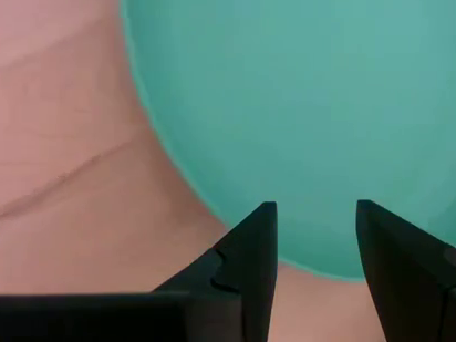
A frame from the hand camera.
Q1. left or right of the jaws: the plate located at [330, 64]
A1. Right.

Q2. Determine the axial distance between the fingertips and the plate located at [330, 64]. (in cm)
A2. 11.2cm.

